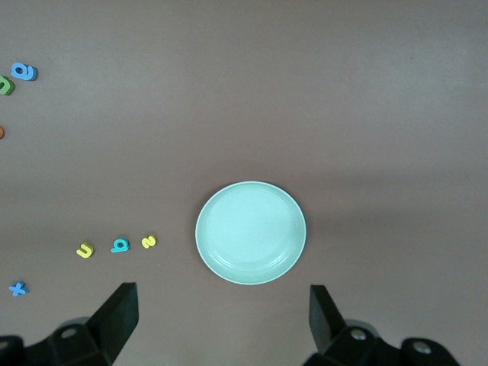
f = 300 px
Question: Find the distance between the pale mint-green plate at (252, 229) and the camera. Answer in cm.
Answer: 55 centimetres

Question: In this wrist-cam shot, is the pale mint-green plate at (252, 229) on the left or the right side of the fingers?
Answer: right

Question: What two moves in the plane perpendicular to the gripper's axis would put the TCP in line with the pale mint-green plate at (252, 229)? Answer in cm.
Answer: right by 3 centimetres and down by 7 centimetres

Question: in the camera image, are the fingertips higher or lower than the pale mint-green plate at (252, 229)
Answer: lower

